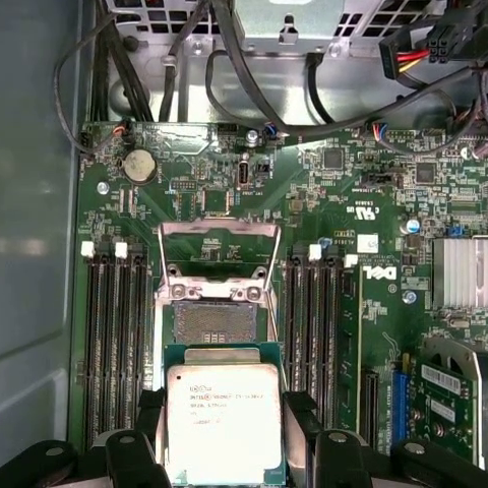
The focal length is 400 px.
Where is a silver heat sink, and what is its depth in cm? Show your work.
Position in the image: (475, 272)
Edge pixels: (475, 238), (475, 307)
Span in the image = 307 - 238 = 69 px
Real span ≈ 4.2 cm
Distance = focal length * real span / span in the image = 400 * 4.2 / 69 = 24.3 cm
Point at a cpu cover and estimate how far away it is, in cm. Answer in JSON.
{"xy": [218, 224], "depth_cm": 25.5}
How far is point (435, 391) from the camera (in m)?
0.206
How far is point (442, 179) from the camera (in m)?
0.253
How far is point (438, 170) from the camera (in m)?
0.253
